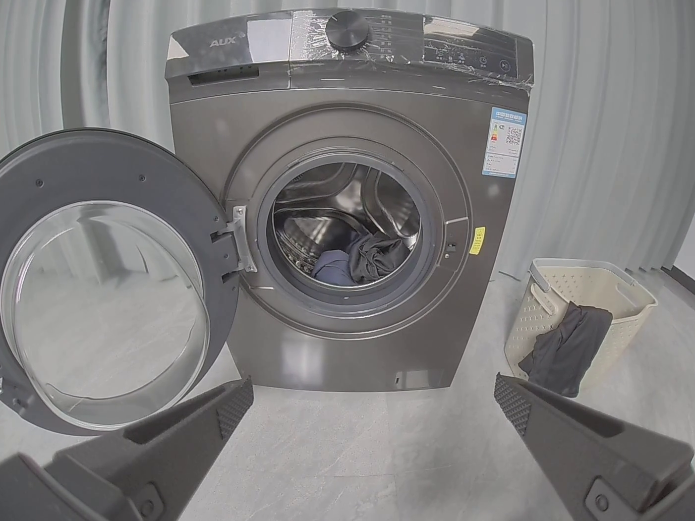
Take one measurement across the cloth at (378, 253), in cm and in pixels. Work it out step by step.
True span ≈ 15.1 cm
Edges: (349, 268), (403, 241)
Apparent span = √((403 - 349)² + (268 - 241)²) = 60 px
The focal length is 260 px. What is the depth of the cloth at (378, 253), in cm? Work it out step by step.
Depth = focal length · true span / apparent span = 260 · 15.1 / 60 = 65.4 cm
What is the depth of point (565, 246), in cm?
113.3
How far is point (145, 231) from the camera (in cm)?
27.7
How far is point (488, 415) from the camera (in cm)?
61.2
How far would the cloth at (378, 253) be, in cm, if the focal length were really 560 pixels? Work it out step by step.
Depth = focal length · true span / apparent span = 560 · 15.1 / 60 = 140.9 cm
